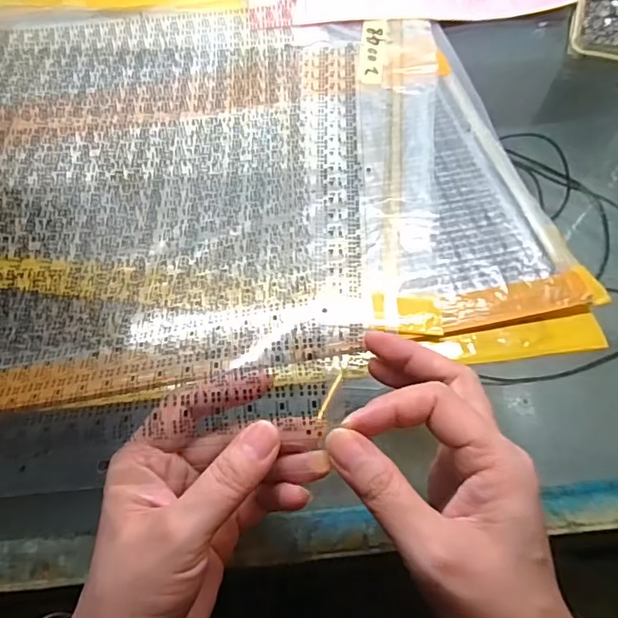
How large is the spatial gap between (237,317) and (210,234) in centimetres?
10.6

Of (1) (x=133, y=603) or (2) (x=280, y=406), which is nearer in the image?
(1) (x=133, y=603)

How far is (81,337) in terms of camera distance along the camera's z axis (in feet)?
1.00

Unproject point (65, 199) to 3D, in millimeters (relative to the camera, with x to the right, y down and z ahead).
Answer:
(-181, -82, 356)

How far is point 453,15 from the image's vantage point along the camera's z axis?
49.2 cm

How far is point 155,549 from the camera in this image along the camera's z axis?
0.20 metres

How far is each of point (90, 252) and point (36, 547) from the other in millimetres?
180

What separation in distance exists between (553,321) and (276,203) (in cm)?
18.8

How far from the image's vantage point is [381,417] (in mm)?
236

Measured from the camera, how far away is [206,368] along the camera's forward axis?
24.7cm

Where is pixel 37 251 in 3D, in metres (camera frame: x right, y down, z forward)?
(-0.189, -0.041, 0.334)

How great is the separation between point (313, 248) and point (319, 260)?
10 mm

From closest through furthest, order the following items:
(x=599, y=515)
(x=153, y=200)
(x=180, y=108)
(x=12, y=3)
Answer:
1. (x=599, y=515)
2. (x=153, y=200)
3. (x=180, y=108)
4. (x=12, y=3)

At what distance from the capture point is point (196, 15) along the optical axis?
0.47 m

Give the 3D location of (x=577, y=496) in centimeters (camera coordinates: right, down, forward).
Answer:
(13.5, 9.5, 29.9)

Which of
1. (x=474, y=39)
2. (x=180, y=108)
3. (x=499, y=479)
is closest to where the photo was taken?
(x=499, y=479)

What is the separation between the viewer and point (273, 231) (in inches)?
13.84

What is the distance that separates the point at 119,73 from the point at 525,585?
17.73 inches

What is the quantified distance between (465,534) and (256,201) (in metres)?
0.24

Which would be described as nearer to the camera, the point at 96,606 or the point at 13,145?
the point at 96,606

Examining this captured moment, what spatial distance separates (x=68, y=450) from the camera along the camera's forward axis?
0.24 m

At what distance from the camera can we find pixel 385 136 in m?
0.40
